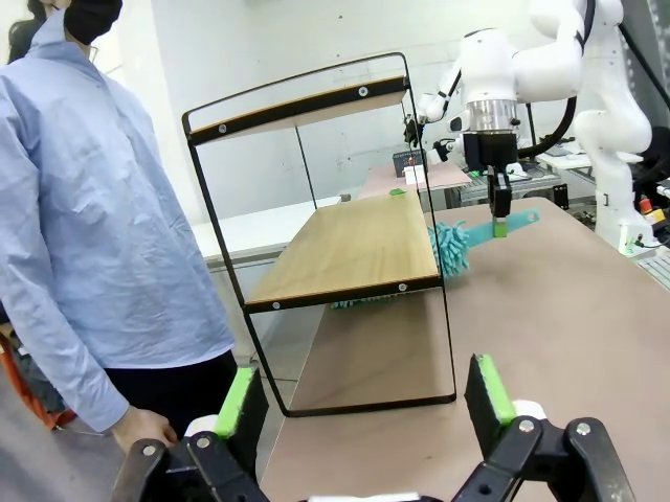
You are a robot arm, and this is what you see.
how far past pixel (442, 327) is pixel (437, 67), depth-wise
Give it in mm. No need to be exact. about 2615 mm
1000 mm: is the shelf at (351, 252) farther than that from the camera? no
In three-dimensional space, how far apart are the shelf at (351, 252) and pixel (484, 237)? Give it in mm. No need to be exact. about 299 mm
What distance separates pixel (484, 237) from the camera? Give it in mm. No need to be exact. about 628 mm
which one is more distant pixel (259, 19) or pixel (562, 410) pixel (259, 19)
I need to know which is nearer the camera, pixel (463, 458) or pixel (39, 269). pixel (463, 458)
Next, the distance between pixel (437, 67) and pixel (39, 269). Give it in mm. No need to be exact. about 3557 mm
